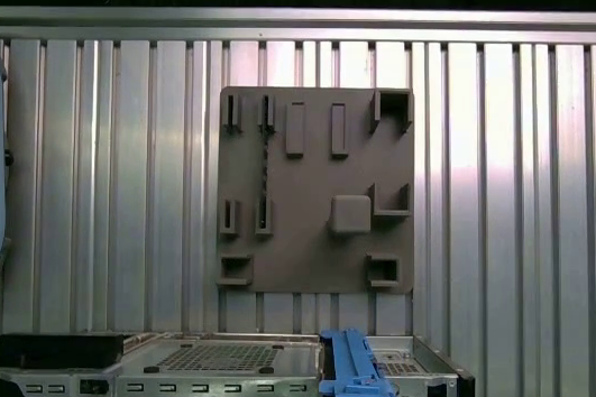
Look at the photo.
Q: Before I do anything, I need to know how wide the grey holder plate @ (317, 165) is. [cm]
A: Roughly 19.9cm.
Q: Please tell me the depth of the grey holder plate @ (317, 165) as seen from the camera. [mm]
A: Roughly 464mm from the viewpoint.
